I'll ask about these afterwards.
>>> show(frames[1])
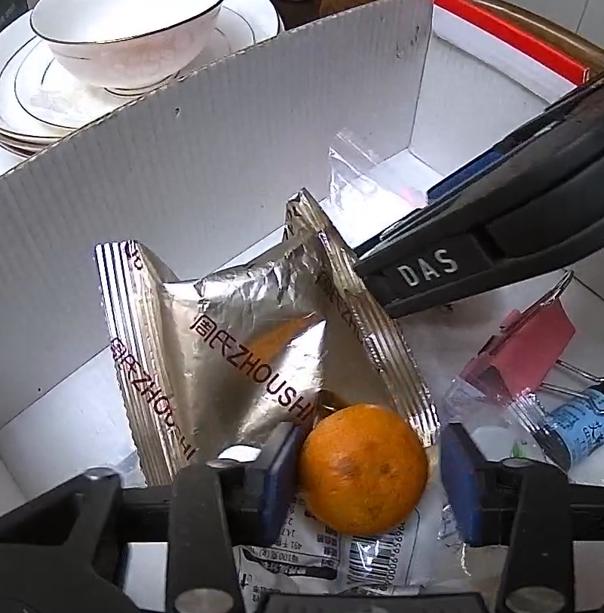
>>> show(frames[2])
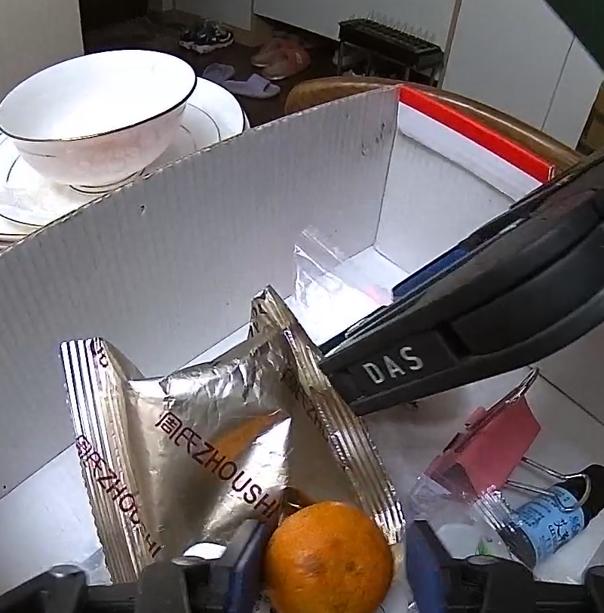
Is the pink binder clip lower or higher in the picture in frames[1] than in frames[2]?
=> higher
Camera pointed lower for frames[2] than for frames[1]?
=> no
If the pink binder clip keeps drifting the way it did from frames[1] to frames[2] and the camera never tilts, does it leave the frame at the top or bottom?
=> bottom
